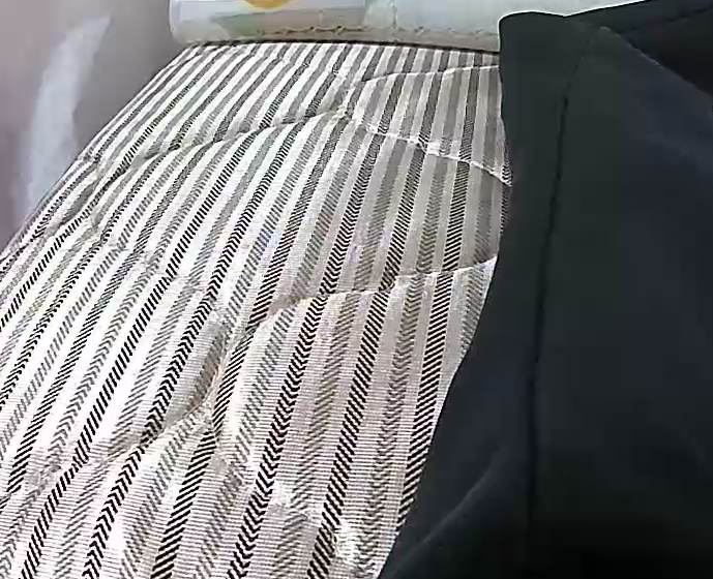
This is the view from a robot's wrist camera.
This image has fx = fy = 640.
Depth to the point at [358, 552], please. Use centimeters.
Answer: The point at [358, 552] sits about 11.4 centimeters away.
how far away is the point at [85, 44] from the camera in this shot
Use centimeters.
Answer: That's 30.8 centimeters.
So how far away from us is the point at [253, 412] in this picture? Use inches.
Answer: Roughly 5.5 inches.
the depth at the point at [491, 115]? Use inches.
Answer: About 9.7 inches.
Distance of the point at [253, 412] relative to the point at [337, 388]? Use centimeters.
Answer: Roughly 2.0 centimeters.
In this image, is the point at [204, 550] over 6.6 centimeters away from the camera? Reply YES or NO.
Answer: YES
